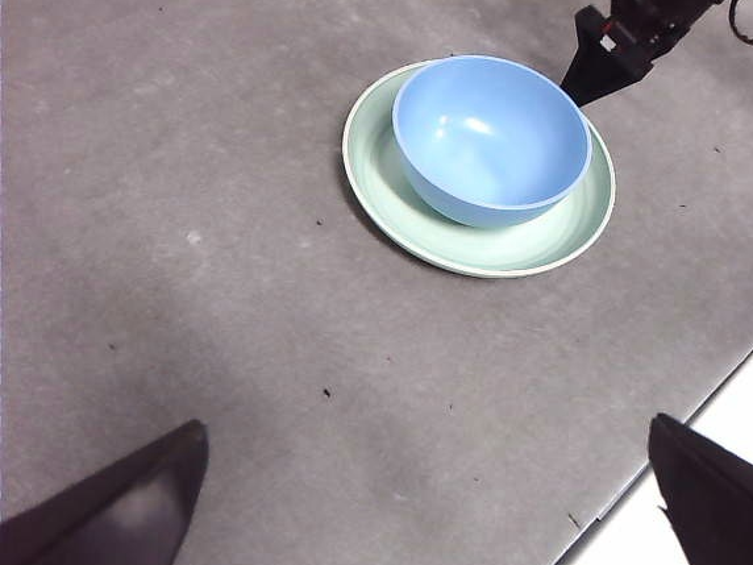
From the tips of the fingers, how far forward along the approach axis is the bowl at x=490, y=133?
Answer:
Approx. 367mm
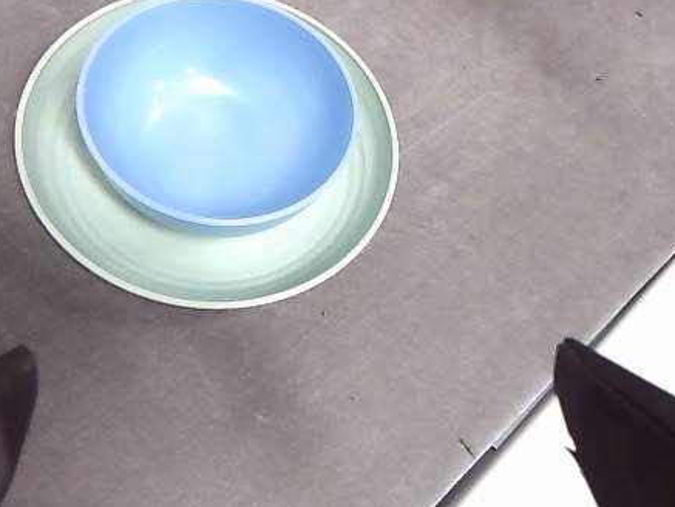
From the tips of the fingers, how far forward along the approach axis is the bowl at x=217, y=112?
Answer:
Approx. 282mm
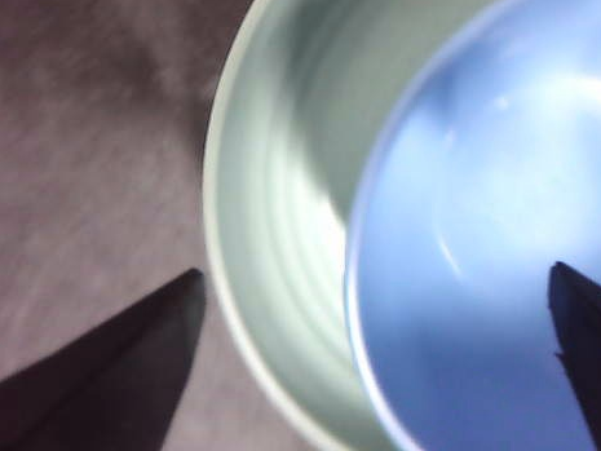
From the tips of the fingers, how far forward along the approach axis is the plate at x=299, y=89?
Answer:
Approx. 48mm
